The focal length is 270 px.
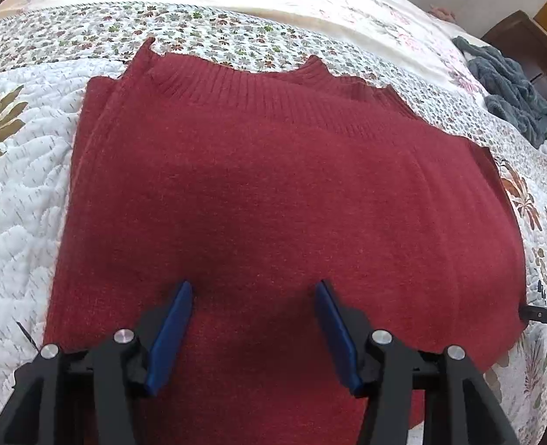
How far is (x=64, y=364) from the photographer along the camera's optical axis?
0.05 metres

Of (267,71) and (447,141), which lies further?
(447,141)

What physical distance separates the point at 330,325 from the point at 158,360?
0.06 meters

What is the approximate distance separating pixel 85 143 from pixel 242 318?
0.13m

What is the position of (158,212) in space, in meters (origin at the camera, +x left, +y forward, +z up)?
(0.054, 0.118, 0.005)

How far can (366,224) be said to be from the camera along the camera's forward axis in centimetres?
15.7

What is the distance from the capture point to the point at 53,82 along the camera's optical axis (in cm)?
13.9

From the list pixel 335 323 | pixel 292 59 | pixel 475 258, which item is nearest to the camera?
pixel 335 323

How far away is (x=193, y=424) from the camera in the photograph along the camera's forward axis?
0.09 m

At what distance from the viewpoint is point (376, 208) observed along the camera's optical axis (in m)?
0.17

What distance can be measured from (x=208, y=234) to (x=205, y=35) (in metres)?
0.26

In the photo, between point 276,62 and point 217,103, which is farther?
point 276,62

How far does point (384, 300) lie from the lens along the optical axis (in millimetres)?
139

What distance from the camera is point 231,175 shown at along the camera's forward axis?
14.0cm

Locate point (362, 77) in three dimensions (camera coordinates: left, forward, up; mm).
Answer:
(-120, 301, 188)

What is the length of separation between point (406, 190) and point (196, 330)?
0.565 ft

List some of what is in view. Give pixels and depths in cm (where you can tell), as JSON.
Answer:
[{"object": "grey garment", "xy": [513, 83]}, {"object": "dark red knitted sweater", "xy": [287, 196], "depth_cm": 14.6}]

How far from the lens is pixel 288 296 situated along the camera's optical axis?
0.12 meters
